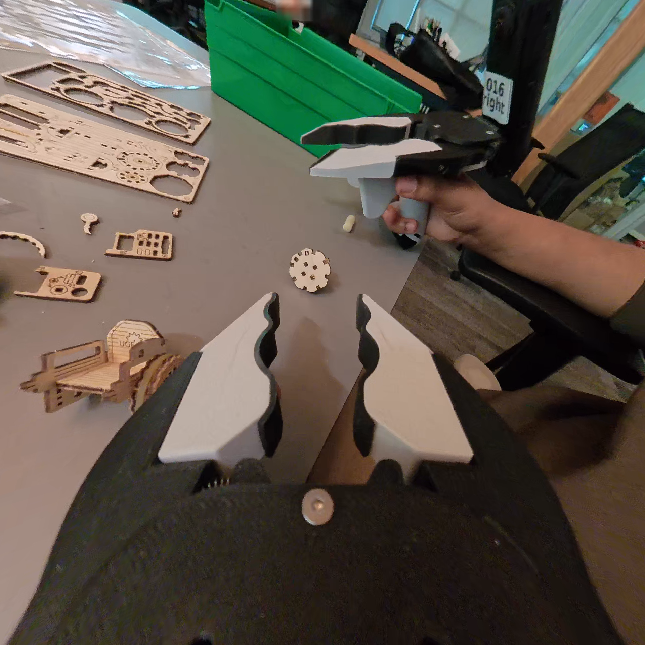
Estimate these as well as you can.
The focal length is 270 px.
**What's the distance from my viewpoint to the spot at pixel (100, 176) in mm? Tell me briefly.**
Around 218 millimeters.

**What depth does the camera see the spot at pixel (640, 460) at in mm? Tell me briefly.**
Approximately 147 millimeters.

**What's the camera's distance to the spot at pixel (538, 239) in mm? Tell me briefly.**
280 millimeters, roughly.

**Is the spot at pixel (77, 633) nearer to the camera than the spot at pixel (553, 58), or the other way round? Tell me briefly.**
The spot at pixel (77, 633), I think.

